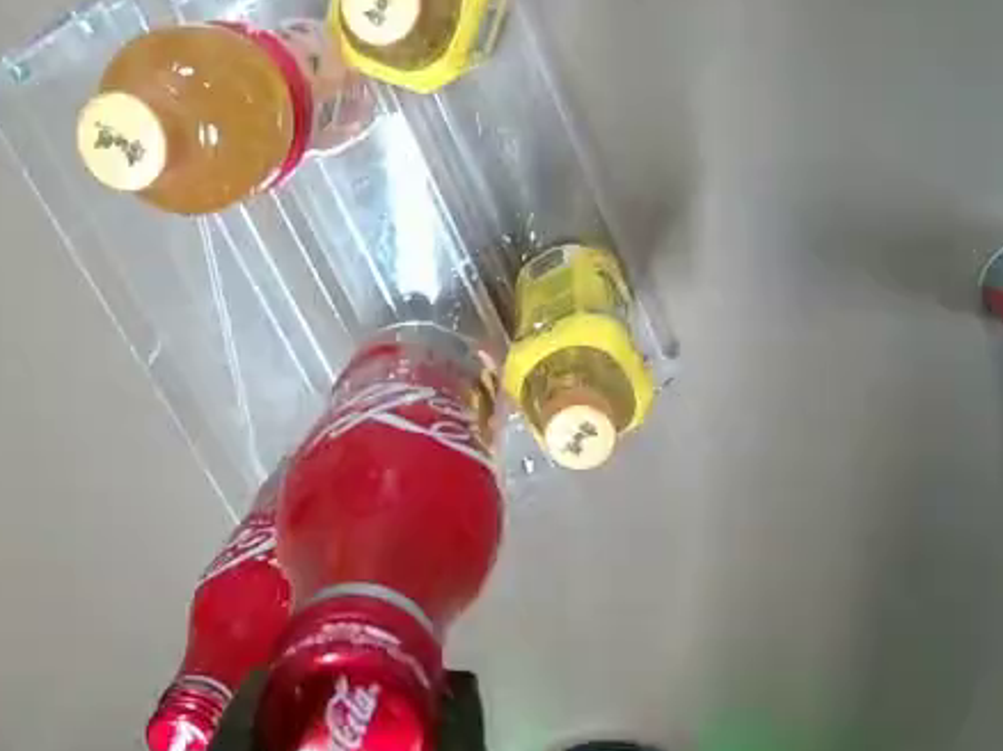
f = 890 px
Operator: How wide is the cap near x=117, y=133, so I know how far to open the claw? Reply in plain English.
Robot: 2.9 centimeters wide.
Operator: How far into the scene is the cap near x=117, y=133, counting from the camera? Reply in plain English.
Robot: The depth is 26.2 centimeters.
